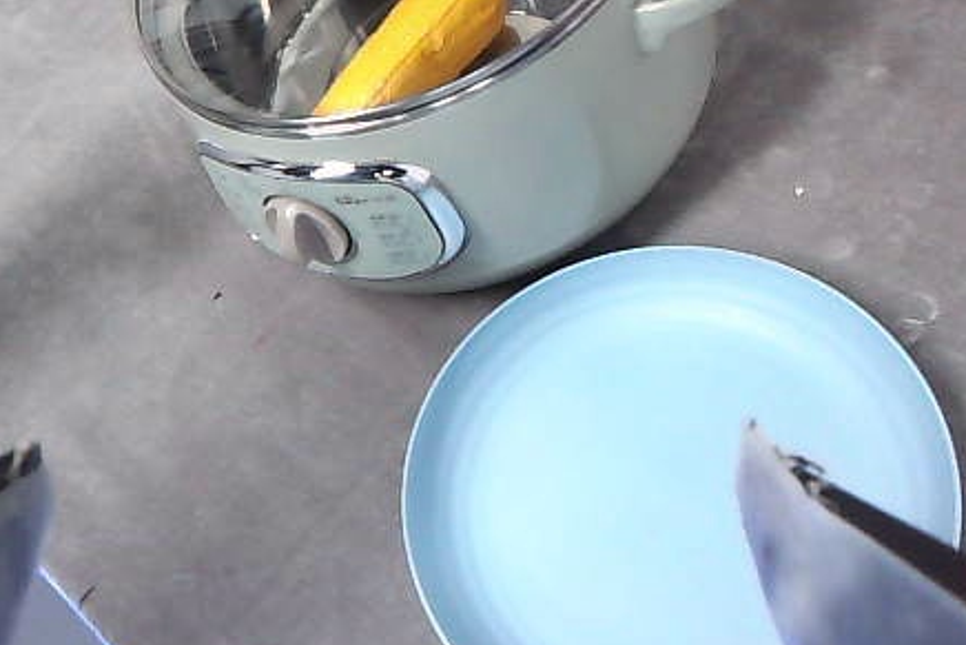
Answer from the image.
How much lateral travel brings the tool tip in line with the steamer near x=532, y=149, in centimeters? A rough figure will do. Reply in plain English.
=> Taken left-right from the claw, the steamer near x=532, y=149 is located 5cm right.
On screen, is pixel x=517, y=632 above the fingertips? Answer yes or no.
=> No.
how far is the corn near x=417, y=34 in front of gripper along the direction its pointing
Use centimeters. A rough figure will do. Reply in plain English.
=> To be level with the corn near x=417, y=34, the gripper must still advance 35cm.
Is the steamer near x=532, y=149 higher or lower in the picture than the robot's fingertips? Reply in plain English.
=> In the picture, the steamer near x=532, y=149 appears higher than the robot's fingertips.
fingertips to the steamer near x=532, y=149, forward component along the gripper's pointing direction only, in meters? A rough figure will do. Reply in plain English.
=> In the pointing direction, the distance still to close between the jaws and the steamer near x=532, y=149 is 0.26m.
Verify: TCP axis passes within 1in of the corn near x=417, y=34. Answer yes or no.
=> Yes
